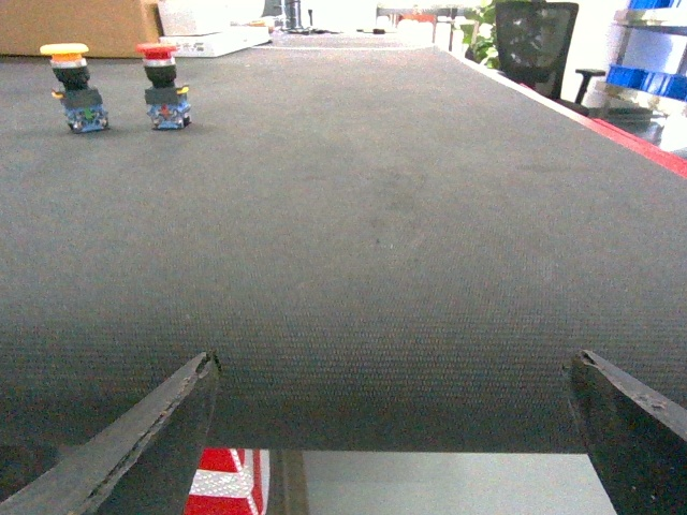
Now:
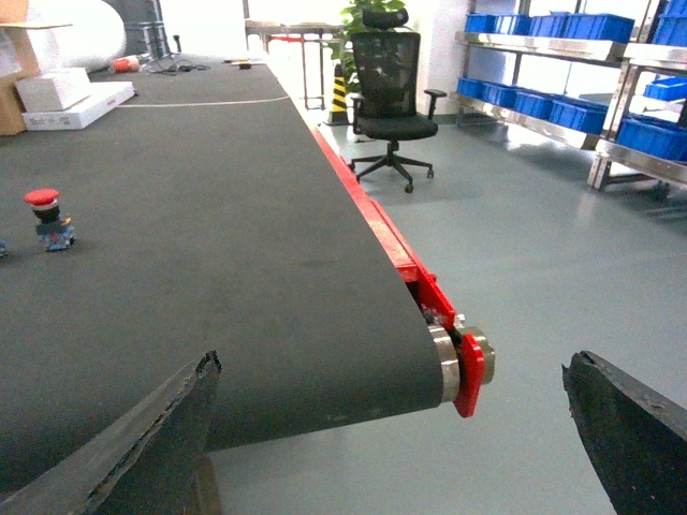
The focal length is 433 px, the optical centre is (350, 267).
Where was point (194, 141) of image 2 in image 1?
[333, 67]
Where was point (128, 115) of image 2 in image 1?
[261, 52]
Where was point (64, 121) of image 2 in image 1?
[198, 47]
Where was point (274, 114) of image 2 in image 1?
[421, 56]
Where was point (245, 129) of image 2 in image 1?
[390, 62]
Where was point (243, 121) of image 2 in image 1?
[386, 58]
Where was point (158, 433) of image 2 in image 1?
on the gripper
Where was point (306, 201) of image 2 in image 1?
[491, 114]
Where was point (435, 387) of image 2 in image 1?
out of view
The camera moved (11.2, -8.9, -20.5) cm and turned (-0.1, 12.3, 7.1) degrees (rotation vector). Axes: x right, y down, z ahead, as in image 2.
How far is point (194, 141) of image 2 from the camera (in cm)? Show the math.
Same point in image 1: (333, 67)
Lens distortion: small
With the camera's turn undone = (333, 67) rotated by (0.1, -12.3, -7.1) degrees = (212, 68)
Parallax in y = 68 - 141 = -73 px
Pixels from centre = 68 - 267 = -199 px
Depth = (focal length × move down - pixels from centre × move ahead) / parallax = (433 × (-8.9) - (-199) × (-20.5)) / (-73) = (-3853.7 - 4079.5) / (-73) = -7933.2 / (-73) = 108.7 cm
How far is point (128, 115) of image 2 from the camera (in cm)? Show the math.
Same point in image 1: (261, 52)
Lens distortion: small
With the camera's turn undone = (261, 52) rotated by (0.1, -12.3, -7.1) degrees = (129, 54)
Parallax in y = 54 - 115 = -61 px
Pixels from centre = 54 - 267 = -213 px
Depth = (focal length × move down - pixels from centre × move ahead) / parallax = (433 × (-8.9) - (-213) × (-20.5)) / (-61) = (-3853.7 - 4366.5) / (-61) = -8220.2 / (-61) = 134.8 cm
